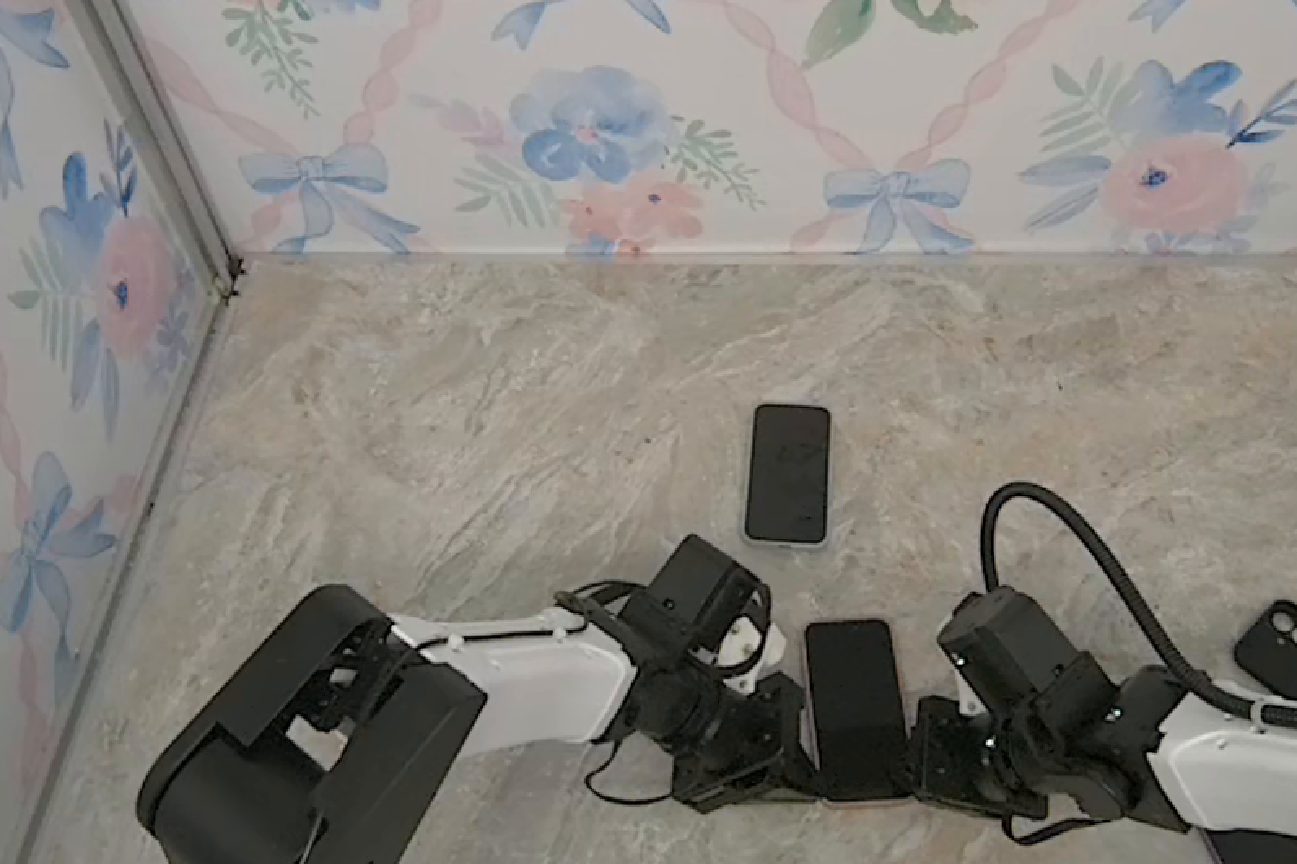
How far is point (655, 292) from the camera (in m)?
1.212
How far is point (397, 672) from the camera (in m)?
0.534
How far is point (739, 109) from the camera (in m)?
1.134
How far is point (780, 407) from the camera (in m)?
1.121
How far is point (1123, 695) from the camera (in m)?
0.685
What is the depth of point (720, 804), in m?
0.835
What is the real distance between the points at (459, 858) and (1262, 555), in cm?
68.9
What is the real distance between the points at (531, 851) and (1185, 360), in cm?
74.0
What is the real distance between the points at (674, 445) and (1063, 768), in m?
0.506
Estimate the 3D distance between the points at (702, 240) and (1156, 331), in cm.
46.1
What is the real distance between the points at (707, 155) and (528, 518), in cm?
39.2
